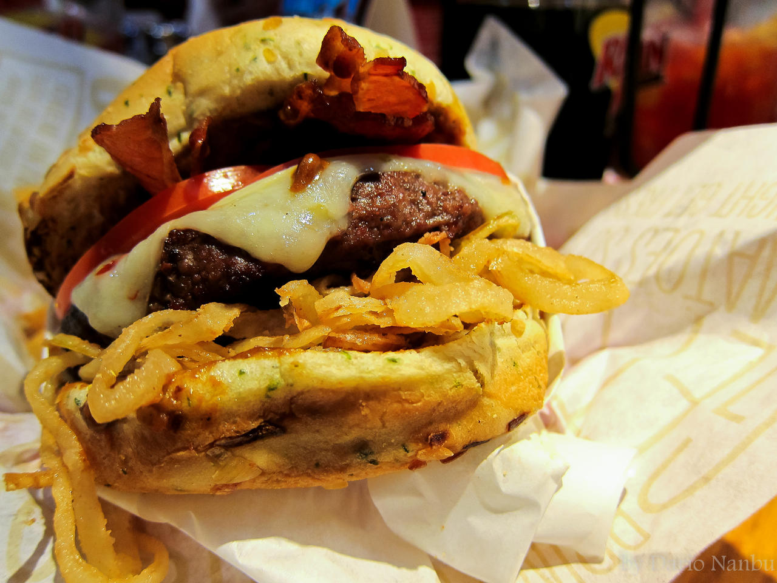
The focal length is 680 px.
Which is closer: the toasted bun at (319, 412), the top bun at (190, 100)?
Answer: toasted bun
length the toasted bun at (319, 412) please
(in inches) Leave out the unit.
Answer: 3.7
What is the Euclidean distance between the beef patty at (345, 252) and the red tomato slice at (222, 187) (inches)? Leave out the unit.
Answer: 1.3
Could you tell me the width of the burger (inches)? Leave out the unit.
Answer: 4.8
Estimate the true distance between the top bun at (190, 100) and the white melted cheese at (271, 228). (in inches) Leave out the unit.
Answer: 1.5
